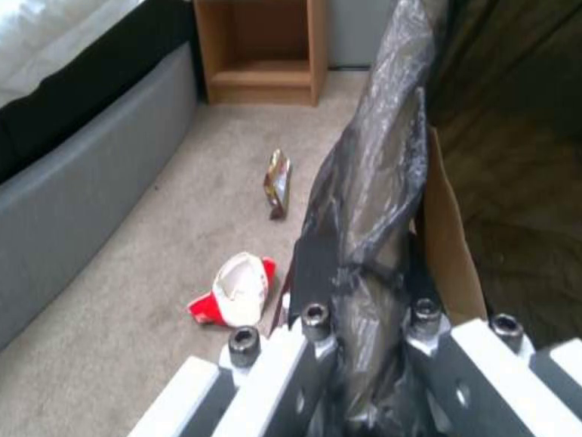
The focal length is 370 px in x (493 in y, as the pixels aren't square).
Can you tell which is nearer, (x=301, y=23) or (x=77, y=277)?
(x=77, y=277)

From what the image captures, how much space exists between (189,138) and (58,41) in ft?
1.631

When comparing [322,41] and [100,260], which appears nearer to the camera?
[100,260]

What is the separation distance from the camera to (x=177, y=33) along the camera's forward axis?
1.122 meters

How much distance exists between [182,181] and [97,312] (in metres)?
0.365

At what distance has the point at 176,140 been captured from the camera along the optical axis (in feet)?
3.605

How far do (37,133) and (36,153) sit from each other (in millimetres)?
27

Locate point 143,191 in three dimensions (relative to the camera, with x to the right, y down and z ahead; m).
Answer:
(-0.365, -0.050, 0.961)

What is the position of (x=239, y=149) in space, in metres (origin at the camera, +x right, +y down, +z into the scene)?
(-0.148, -0.152, 1.115)

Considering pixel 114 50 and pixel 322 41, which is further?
pixel 322 41

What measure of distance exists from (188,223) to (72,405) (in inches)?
14.65

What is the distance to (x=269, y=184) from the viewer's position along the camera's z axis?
92.7 centimetres

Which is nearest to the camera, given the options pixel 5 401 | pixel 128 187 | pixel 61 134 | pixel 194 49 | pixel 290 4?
pixel 5 401

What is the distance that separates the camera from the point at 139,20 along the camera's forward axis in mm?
936

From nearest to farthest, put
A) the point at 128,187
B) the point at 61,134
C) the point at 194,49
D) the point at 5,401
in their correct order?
the point at 5,401
the point at 61,134
the point at 128,187
the point at 194,49

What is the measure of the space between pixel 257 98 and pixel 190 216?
1.927 feet

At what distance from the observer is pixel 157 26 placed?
40.06 inches

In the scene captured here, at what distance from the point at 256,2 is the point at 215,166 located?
2.272 feet

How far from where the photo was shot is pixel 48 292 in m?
0.721

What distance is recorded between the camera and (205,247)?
0.817 meters

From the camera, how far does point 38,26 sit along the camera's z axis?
2.104 feet

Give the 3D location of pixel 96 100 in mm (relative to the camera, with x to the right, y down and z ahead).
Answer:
(-410, -187, 818)

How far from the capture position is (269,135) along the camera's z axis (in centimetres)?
117.2
